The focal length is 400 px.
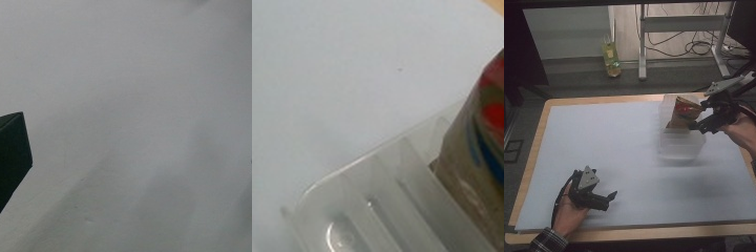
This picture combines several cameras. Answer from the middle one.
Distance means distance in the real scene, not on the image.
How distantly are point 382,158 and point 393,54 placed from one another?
0.476ft

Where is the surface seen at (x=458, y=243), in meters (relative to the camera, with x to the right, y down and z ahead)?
(0.054, 0.078, 0.262)

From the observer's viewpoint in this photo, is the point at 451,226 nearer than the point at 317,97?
Yes

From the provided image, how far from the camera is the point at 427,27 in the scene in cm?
40.8

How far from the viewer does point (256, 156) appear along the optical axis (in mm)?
326

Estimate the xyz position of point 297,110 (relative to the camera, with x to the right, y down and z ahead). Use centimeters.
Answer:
(-6.9, -1.3, 35.1)

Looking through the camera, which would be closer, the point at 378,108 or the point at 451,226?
the point at 451,226

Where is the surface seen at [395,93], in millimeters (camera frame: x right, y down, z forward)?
(16, -29, 363)

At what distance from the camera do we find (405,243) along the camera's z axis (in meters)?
0.29

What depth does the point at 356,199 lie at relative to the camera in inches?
11.80

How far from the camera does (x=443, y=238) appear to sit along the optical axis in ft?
0.91

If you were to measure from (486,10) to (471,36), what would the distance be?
1.65 inches

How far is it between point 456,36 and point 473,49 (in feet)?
0.07

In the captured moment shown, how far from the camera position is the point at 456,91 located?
36.4cm

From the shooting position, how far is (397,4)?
42.5cm

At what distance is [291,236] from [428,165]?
114mm

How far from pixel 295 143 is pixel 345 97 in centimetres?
6.2

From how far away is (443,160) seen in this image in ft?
0.73

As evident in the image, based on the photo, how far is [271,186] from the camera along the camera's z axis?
31.3cm

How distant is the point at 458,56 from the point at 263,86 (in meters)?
0.18
